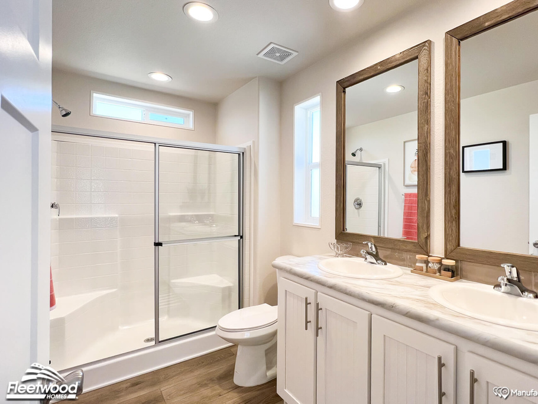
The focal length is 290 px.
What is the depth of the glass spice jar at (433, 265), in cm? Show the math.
Edge pixels: (434, 256), (434, 274)
Actual span: about 9.6 cm
Span in pixels = 274 - 256 = 18 px
Depth = focal length * actual span / span in pixels = 290 * 9.6 / 18 = 154.7 cm
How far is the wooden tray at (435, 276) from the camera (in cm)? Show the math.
Edge pixels: (410, 271), (459, 279)
Actual span: about 25.5 cm
Span in pixels = sqrt((459 - 410)^2 + (279 - 271)^2) = 50 px
Depth = focal length * actual span / span in pixels = 290 * 25.5 / 50 = 147.9 cm
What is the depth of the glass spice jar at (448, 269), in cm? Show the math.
Edge pixels: (448, 259), (448, 277)
Actual span: about 9.5 cm
Span in pixels = 277 - 259 = 18 px
Depth = focal length * actual span / span in pixels = 290 * 9.5 / 18 = 153.1 cm
